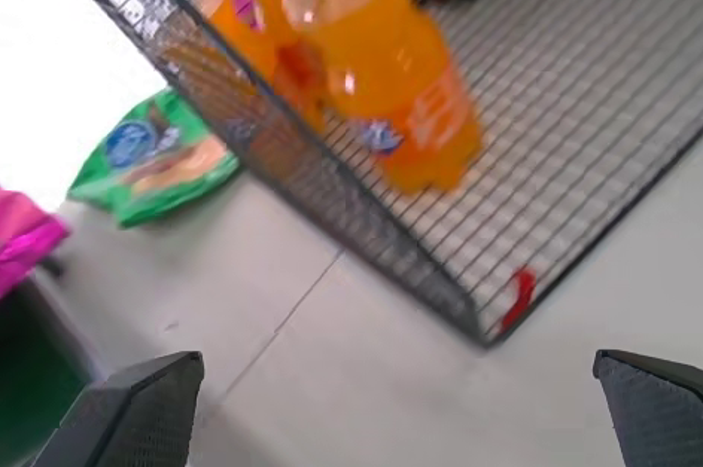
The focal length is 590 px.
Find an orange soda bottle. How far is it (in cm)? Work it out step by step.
Pixel: (396, 85)
Edges: (329, 93), (442, 38)
Apparent size = √((442 - 329)² + (93 - 38)²) = 126 px
True size ≈ 6.3 cm
Distance from the camera = focal length · true size / apparent size = 590 · 6.3 / 126 = 29.5 cm
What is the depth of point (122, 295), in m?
0.444
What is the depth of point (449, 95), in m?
0.300
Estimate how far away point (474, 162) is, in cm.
33.2
